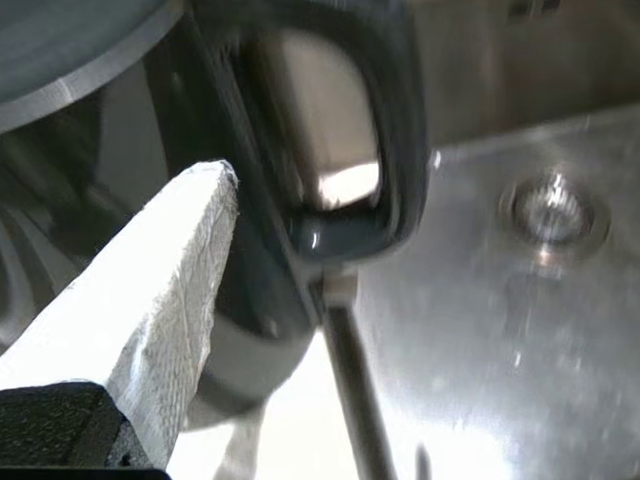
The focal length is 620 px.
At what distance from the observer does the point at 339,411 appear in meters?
0.321

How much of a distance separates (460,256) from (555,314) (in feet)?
0.351

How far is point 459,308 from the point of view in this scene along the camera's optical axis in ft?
1.894

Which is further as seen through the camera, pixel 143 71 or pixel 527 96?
pixel 527 96

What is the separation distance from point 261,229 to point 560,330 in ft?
1.353

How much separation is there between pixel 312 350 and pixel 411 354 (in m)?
0.241

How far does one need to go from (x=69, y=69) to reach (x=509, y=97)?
1.794 feet

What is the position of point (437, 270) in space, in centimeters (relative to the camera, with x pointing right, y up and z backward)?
(11.6, -3.0, -59.8)

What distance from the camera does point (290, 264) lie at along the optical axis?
0.268 meters

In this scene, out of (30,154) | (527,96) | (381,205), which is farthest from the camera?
(527,96)

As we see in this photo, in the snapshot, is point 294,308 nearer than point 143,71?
No

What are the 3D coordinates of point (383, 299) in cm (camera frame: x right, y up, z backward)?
(6.1, -5.6, -58.7)

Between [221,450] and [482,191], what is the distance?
1.361ft

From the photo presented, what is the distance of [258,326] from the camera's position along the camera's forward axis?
279mm

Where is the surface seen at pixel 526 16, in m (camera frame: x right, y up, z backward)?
(0.188, 0.204, -0.536)

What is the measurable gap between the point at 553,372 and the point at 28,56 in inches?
20.01

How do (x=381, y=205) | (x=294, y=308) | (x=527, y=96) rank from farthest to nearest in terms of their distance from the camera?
(x=527, y=96), (x=294, y=308), (x=381, y=205)

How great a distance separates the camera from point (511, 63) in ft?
1.896

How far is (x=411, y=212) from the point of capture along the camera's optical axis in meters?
0.232

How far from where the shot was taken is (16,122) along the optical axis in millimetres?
142

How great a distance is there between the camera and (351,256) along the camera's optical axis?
0.866 feet

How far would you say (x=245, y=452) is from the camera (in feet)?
1.034

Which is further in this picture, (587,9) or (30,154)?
(587,9)
